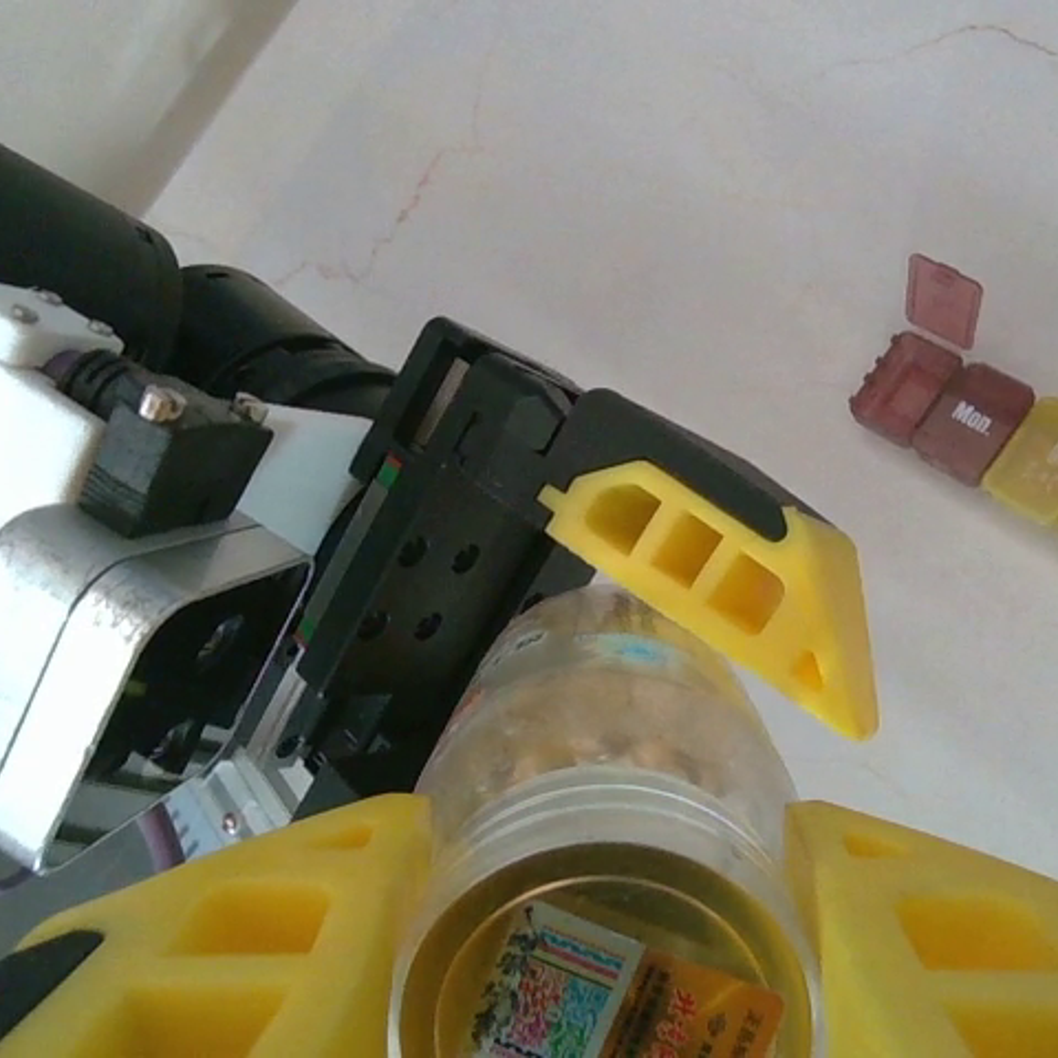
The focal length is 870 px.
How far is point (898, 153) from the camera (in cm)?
36.8
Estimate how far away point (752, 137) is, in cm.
39.9
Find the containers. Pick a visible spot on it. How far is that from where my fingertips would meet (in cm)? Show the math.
Where the fingertips would meet: pixel (612, 838), depth ≈ 9.4 cm
Containers: pixel (1012, 439), depth ≈ 30.2 cm
Ahead = object depth − fingertip depth = 30.2 − 9.4 = 20.8 cm
Right of the fingertips ≈ 14.3 cm
Down from the fingertips ≈ -6.5 cm
Distance = √(ahead² + right² + down²) = √(20.8² + 14.3² + (-6.5)²) = 26.1 cm
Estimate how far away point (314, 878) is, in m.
0.073
